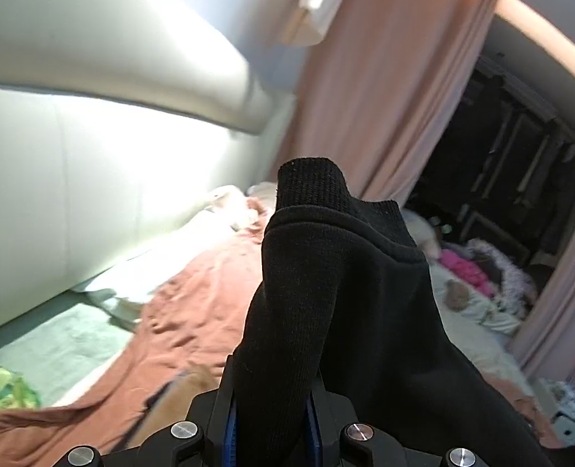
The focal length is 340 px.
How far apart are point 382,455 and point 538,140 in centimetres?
282.1

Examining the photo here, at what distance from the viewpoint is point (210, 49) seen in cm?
75.8

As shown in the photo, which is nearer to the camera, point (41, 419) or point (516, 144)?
point (41, 419)

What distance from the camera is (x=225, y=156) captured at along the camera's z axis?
1.162 meters

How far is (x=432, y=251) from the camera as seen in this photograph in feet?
5.855

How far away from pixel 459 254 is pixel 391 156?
874mm

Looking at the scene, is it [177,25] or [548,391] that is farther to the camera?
[548,391]

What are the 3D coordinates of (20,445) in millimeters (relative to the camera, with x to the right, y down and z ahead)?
(-326, 247, 255)

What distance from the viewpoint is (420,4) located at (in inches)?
56.46

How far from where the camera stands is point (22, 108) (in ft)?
1.070

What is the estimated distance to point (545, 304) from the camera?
1602 mm

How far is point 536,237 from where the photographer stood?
2034 millimetres

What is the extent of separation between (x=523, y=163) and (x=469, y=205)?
1.950 ft

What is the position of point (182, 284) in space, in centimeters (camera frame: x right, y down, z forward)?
(-20.8, 9.9, 64.8)

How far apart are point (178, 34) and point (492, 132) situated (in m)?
2.077

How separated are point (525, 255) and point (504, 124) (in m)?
1.117

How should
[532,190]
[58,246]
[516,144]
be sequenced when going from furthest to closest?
[516,144] > [532,190] > [58,246]

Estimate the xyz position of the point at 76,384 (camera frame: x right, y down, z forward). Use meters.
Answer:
(-0.322, 0.221, 0.406)

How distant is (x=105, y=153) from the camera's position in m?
0.528

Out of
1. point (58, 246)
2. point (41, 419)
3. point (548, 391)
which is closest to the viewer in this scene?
point (41, 419)

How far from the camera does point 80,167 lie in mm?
472

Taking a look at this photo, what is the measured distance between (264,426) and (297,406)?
1.1cm

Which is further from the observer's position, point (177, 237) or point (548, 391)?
point (548, 391)
